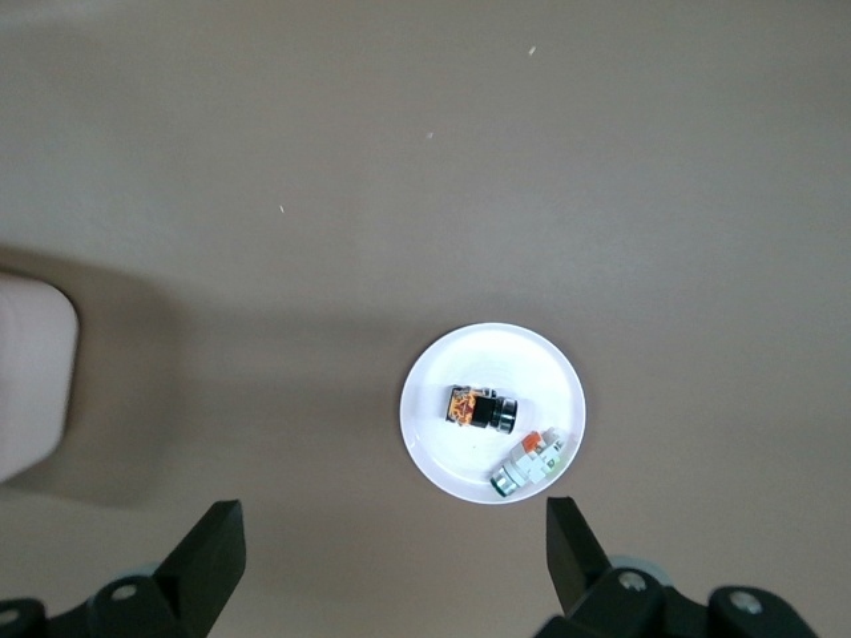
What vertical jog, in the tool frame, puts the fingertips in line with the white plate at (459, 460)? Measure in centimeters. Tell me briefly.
It's 12.8 centimeters down in the gripper's frame.
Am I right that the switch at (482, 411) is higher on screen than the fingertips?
Yes.
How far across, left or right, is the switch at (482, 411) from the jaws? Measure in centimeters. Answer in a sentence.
Lining my fingers up with the switch at (482, 411) takes a sideways move of 6.6 centimeters right.
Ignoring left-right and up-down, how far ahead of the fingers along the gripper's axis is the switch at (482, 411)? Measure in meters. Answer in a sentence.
The remaining forward travel before the fingers are even with the switch at (482, 411) is 0.333 meters.
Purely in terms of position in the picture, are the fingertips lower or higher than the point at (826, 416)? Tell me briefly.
In the picture, the fingertips appear lower than the point at (826, 416).
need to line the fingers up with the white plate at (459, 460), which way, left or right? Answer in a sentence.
To center on the white plate at (459, 460), the arm must translate right.
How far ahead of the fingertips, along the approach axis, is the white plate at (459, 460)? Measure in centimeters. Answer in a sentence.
The remaining forward travel before the fingers are even with the white plate at (459, 460) is 35.9 centimeters.
